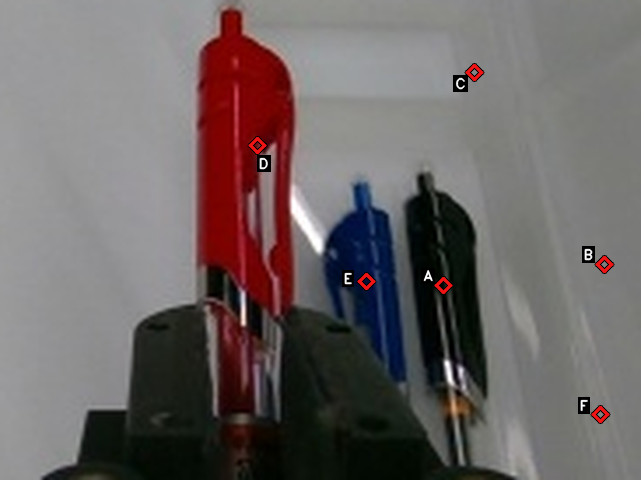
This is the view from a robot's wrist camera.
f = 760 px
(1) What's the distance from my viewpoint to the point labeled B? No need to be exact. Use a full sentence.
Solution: The point labeled B is at a depth of 21 centimetres.
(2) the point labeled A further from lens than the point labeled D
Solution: yes
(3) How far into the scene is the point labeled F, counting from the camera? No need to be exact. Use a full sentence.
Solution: The depth of the point labeled F is 19 centimetres.
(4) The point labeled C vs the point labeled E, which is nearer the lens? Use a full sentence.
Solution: Out of the point labeled C and the point labeled E, closest to the camera is the point labeled E.
